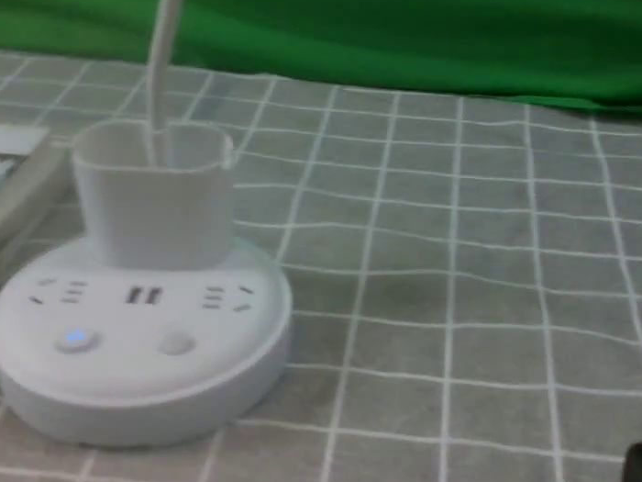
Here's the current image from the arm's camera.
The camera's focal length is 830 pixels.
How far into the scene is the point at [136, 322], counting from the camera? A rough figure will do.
roughly 15 inches
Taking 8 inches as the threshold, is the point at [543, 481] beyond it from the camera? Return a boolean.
true
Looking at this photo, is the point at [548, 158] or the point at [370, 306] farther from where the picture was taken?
the point at [548, 158]
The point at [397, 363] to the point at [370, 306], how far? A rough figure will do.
roughly 2 inches
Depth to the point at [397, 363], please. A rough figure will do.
roughly 16 inches
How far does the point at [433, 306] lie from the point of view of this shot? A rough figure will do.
roughly 17 inches
